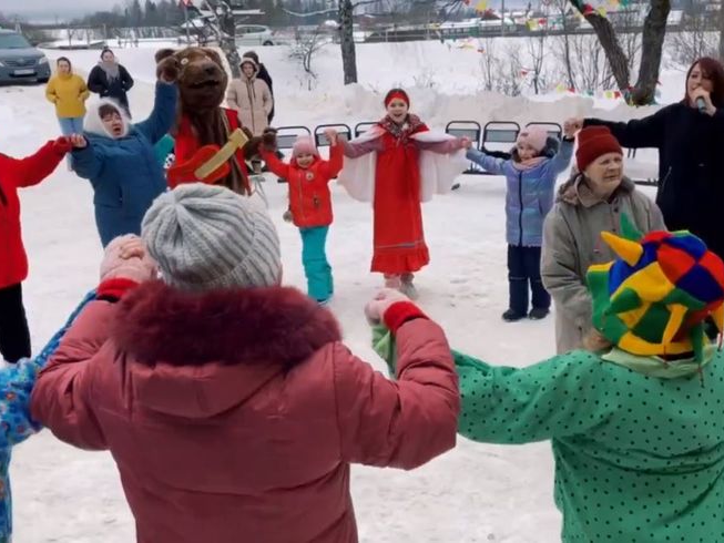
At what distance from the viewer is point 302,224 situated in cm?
620

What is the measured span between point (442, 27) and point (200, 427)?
2942 centimetres

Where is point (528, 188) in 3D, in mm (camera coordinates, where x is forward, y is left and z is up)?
(5770, -1144, 568)

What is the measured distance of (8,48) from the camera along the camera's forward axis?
2082cm

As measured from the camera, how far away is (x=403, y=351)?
191cm

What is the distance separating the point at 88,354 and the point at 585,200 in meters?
2.41

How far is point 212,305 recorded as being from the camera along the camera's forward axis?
5.42 feet

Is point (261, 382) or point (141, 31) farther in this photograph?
point (141, 31)

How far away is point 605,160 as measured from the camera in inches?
143

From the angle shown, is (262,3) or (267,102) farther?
(262,3)

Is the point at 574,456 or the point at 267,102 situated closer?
the point at 574,456

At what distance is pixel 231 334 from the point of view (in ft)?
5.33

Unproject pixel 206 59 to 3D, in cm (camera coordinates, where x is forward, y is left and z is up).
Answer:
(497, 92, 126)

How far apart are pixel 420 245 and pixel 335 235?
2.11 meters

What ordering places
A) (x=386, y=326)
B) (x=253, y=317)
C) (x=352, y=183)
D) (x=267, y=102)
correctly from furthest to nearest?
(x=267, y=102), (x=352, y=183), (x=386, y=326), (x=253, y=317)

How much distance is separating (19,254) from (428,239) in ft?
14.1

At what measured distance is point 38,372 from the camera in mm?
2011

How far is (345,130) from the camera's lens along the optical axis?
14.4 meters

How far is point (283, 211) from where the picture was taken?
9632 mm

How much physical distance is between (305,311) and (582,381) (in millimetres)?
698

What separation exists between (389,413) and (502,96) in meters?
15.5

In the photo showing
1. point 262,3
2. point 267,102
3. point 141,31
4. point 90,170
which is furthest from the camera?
point 141,31

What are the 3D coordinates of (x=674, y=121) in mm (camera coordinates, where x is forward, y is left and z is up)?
(4829, -1799, 865)
